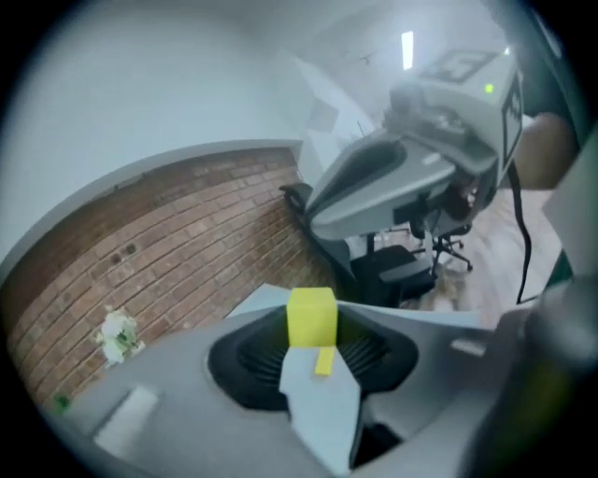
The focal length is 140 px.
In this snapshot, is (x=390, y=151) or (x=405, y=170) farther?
(x=390, y=151)

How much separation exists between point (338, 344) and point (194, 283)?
61.8 centimetres

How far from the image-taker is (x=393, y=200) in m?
0.074

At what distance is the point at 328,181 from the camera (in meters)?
0.111

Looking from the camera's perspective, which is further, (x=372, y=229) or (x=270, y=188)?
(x=270, y=188)

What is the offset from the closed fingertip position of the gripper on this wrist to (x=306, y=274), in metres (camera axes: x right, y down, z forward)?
(-0.001, 0.201, 0.849)

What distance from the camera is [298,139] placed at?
2.738ft

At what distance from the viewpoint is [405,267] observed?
0.552 meters

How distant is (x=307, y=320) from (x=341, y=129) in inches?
77.06

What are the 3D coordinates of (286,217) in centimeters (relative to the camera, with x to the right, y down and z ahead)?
(-11.8, -12.9, 88.4)

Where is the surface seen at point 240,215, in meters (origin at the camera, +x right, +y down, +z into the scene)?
(-0.319, -0.111, 0.660)

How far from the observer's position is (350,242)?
1084mm

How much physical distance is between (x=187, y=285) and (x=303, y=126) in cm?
111.0

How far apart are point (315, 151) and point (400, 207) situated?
0.984 metres

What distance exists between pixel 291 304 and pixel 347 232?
0.063 m

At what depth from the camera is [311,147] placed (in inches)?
34.46

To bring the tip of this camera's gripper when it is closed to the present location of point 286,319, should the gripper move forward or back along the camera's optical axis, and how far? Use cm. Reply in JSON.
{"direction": "back", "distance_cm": 2.2}

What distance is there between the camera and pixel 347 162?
0.115 metres

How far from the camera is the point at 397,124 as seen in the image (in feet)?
0.280

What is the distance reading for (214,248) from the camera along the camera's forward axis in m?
0.553

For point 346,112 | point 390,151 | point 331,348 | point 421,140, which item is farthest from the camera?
point 346,112

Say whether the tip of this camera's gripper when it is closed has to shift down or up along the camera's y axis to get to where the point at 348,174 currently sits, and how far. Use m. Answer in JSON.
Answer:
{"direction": "up", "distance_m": 0.108}

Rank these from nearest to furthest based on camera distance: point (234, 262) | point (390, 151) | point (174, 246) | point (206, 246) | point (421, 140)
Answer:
point (421, 140)
point (390, 151)
point (174, 246)
point (206, 246)
point (234, 262)

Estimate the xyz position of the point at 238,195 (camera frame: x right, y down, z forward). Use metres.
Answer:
(-0.334, -0.211, 0.658)

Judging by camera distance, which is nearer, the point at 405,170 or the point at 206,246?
the point at 405,170

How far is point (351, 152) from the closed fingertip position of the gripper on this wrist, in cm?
13.6

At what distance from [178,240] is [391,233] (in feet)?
7.971
